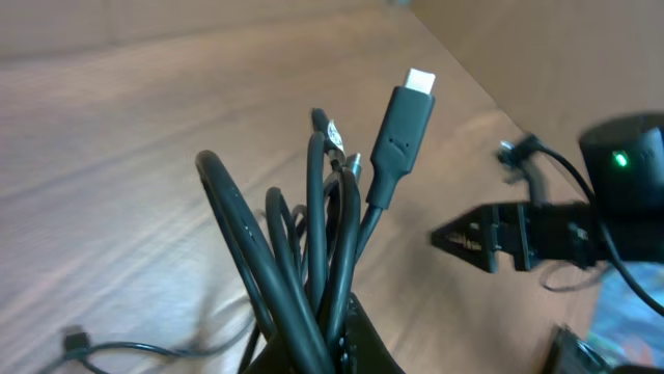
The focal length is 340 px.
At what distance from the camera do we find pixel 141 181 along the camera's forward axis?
1.283ft

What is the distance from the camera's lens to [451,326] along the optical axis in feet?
1.574

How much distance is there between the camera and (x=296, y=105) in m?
0.559

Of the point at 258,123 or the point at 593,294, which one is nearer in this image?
the point at 258,123

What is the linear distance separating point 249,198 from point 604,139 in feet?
1.216

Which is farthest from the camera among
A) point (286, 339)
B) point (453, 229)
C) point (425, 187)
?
point (425, 187)

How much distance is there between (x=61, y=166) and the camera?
0.362 m

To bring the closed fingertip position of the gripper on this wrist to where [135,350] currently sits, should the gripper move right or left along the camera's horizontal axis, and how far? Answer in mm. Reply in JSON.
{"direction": "left", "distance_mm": 185}

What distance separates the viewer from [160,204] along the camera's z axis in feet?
1.273

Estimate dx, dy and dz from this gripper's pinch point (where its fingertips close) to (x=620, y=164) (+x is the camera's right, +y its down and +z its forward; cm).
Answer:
(21.9, -5.1, 15.7)

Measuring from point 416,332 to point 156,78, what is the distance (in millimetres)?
499

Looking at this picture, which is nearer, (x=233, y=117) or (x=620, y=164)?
(x=620, y=164)

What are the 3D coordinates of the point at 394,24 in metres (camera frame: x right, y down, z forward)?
(0.156, -0.412, 0.846)

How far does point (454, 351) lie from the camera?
46.2 cm

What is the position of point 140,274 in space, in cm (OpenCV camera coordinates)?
(-19.9, 9.0, 34.5)

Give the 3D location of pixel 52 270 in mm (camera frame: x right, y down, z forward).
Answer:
(-266, 78, 316)

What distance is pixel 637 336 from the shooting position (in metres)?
0.890

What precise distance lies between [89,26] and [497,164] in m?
0.759

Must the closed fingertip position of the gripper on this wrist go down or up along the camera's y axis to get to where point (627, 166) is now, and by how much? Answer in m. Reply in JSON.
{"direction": "up", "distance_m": 0.050}

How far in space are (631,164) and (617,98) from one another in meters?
0.627

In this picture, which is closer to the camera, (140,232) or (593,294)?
(140,232)

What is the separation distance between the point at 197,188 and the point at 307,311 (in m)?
0.379

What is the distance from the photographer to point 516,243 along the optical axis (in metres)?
0.318

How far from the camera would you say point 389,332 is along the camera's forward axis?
434 millimetres

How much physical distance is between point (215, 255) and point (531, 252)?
332 millimetres

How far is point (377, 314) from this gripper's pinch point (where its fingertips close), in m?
0.372

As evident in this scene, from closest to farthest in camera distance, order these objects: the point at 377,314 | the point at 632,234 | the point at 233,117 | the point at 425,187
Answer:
the point at 632,234 → the point at 377,314 → the point at 233,117 → the point at 425,187
